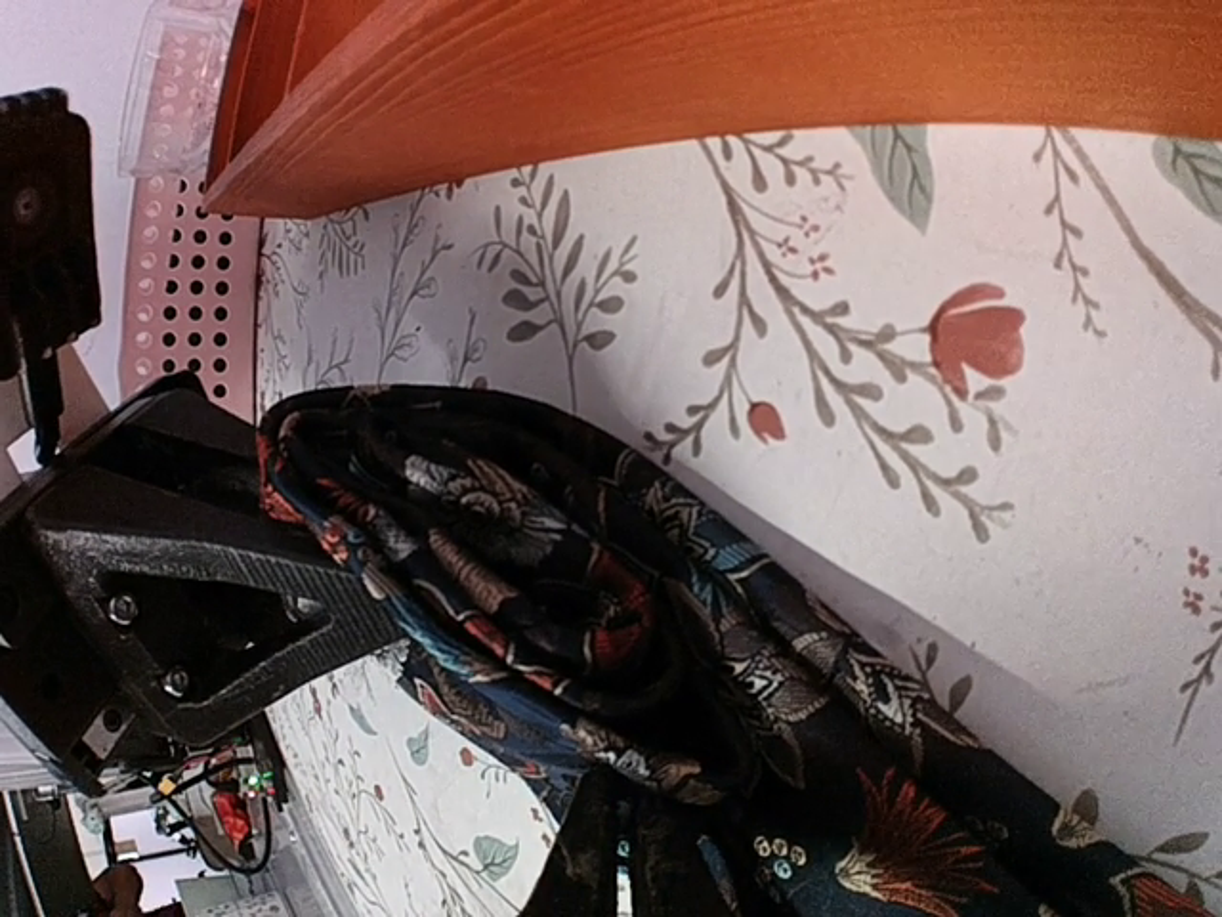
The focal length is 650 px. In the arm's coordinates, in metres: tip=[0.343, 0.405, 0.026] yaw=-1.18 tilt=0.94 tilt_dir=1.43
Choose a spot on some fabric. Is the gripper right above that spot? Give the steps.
Fabric: at (600, 631)
Where the gripper would land: (672, 764)
Error right in the picture ≈ 0.003 m
Error up in the picture ≈ 0.028 m
Picture right, in the arm's axes = (cos(yaw), sin(yaw)) = (cos(-1.18), sin(-1.18)) = (0.381, -0.925)
Picture up, in the arm's axes = (-sin(yaw), cos(yaw)) = (0.925, 0.381)
Move = error right × picture right + error up × picture up = 0.003 × (0.381, -0.925) + 0.028 × (0.925, 0.381) = (0.027, 0.008) m
Target = tip + move = (0.343, 0.405) + (0.027, 0.008) = (0.370, 0.413) m
Distance to move = √(0.027² + 0.008²) = 0.028 m
Lined up (within 0.02 m)? 0.028 ≥ 0.02, so no
